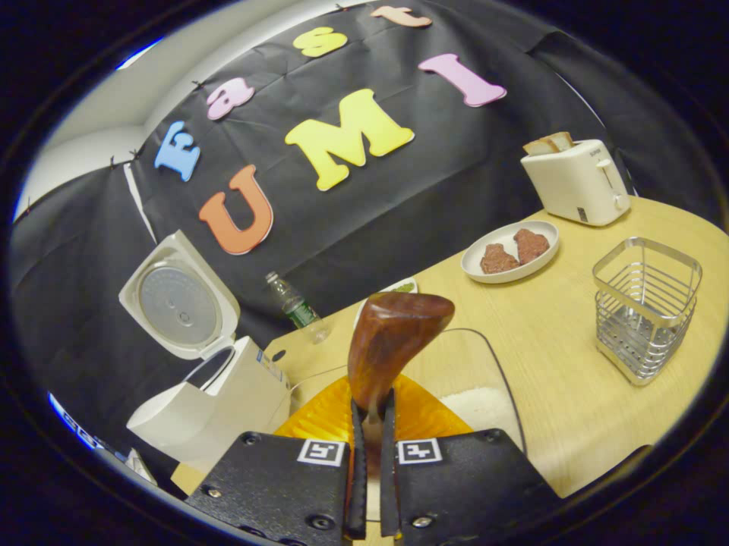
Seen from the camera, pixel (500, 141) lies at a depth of 54 cm.
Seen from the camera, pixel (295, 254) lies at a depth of 79 cm.
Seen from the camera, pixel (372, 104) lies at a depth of 59 cm.
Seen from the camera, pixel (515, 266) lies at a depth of 37 cm.
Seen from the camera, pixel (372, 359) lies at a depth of 9 cm.
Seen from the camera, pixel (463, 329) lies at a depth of 33 cm.
